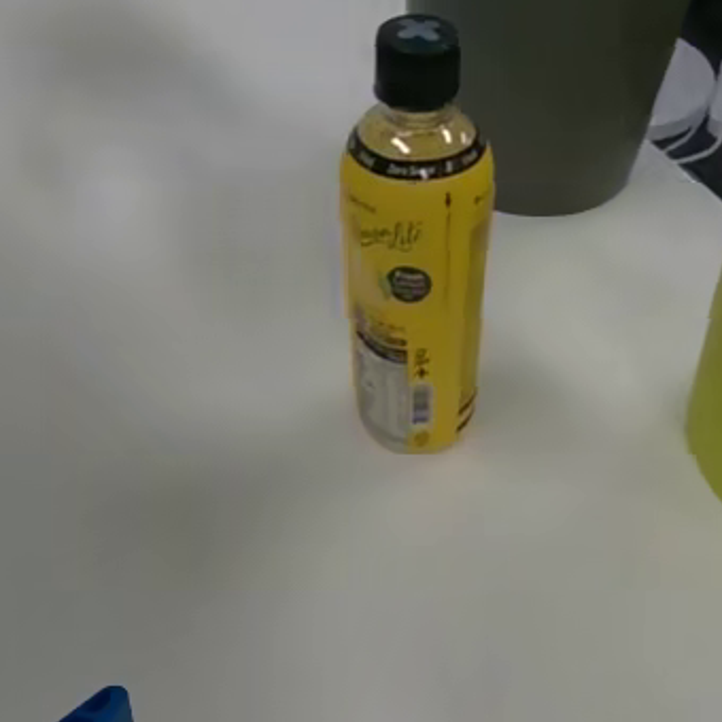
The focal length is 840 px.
The breadth of the bottle is about 6.1 cm.
